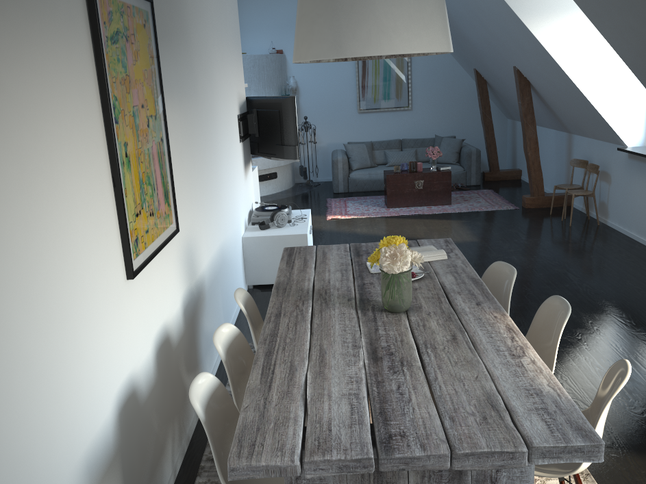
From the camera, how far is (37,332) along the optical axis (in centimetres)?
174

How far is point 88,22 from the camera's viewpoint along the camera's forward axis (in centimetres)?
222

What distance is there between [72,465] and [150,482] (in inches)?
32.2

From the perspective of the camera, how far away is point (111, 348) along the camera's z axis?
2.29 meters

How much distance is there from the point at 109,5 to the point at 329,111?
8.81 metres

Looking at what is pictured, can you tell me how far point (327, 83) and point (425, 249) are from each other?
25.1 ft

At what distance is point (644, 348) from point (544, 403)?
249 centimetres

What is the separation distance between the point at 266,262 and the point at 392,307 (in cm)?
291

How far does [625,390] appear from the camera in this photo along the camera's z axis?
3.60 m

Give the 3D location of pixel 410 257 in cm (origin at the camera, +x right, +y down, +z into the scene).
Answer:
(39, 7, 274)

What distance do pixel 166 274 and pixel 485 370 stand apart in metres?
1.64

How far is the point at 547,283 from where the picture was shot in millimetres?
5396

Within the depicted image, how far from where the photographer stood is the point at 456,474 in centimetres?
206

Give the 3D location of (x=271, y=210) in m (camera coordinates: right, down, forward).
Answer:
(-0.51, -0.31, 6.04)

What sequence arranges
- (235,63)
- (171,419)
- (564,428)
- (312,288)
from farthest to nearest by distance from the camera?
(235,63), (312,288), (171,419), (564,428)

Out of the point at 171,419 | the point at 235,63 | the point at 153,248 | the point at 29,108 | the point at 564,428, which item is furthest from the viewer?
the point at 235,63

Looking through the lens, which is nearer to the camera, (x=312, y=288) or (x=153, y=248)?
(x=153, y=248)

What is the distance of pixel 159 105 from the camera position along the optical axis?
3.01m

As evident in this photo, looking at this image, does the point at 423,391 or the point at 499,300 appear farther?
the point at 499,300

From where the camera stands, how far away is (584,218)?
7.53 m

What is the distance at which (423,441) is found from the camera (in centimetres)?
188

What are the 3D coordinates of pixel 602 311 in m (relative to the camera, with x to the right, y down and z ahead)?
(2.16, 0.54, 4.73)
